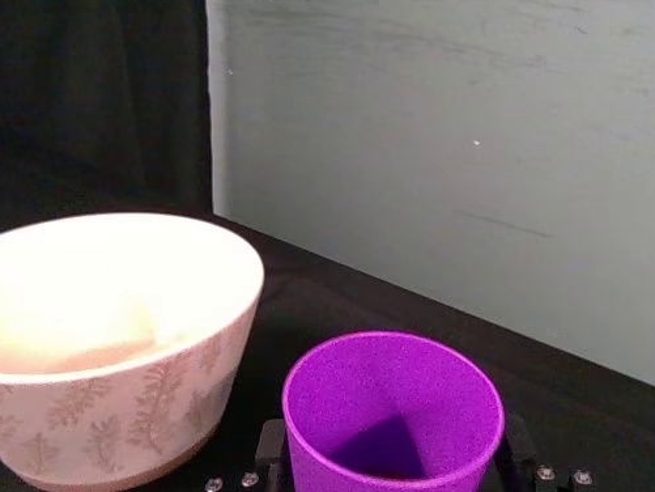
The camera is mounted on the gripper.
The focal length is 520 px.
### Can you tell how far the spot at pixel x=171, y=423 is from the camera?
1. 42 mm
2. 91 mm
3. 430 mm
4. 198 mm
4.

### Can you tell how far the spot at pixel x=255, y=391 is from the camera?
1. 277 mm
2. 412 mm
1.

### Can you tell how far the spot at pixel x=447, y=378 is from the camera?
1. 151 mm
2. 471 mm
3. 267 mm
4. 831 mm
1.

